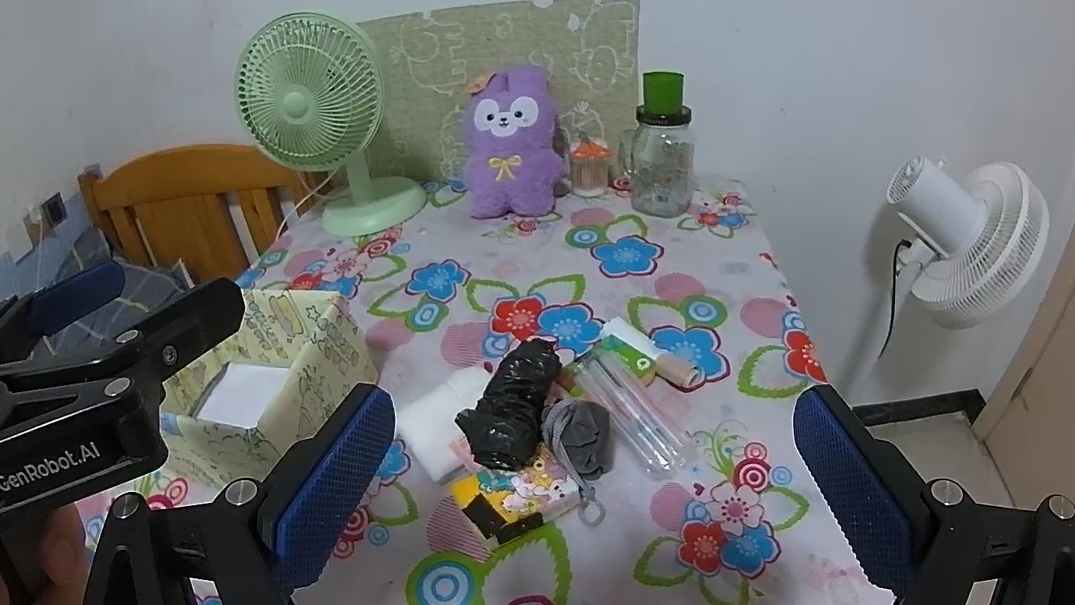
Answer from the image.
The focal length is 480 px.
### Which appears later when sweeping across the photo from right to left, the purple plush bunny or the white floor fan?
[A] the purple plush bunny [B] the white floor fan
A

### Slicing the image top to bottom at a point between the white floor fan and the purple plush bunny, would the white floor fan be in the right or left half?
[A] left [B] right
B

